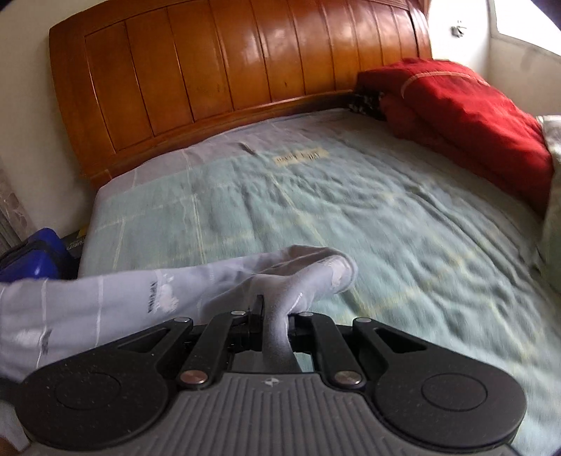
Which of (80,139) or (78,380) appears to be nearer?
(78,380)

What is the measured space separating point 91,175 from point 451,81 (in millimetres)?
1046

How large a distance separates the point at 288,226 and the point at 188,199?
0.203m

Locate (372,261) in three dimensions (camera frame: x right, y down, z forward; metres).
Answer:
(0.120, 0.024, 0.300)

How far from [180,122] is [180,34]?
0.271m

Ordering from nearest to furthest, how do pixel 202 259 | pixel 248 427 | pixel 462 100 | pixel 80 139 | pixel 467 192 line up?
pixel 248 427 → pixel 202 259 → pixel 467 192 → pixel 462 100 → pixel 80 139

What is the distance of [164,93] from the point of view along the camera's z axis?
23.60 inches

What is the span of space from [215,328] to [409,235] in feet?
1.051

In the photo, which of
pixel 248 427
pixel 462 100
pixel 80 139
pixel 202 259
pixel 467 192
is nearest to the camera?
pixel 248 427

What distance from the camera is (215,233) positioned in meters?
0.370

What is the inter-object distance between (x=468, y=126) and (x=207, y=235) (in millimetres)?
573

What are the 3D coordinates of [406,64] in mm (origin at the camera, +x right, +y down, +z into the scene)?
(392, -522, 565)

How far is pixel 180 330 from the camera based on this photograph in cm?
8.0

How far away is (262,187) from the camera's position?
45.3 cm

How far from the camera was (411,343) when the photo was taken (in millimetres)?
69

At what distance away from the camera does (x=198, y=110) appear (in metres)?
0.668

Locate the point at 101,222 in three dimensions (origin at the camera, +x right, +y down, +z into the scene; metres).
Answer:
(-0.349, -0.039, 0.451)

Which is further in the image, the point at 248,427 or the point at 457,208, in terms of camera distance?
the point at 457,208

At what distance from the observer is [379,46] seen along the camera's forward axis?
0.744 metres

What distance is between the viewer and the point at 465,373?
4.5 cm

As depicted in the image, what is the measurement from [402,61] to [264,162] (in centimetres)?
57.0

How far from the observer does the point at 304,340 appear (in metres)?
0.092

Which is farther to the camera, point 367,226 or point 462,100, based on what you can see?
point 462,100
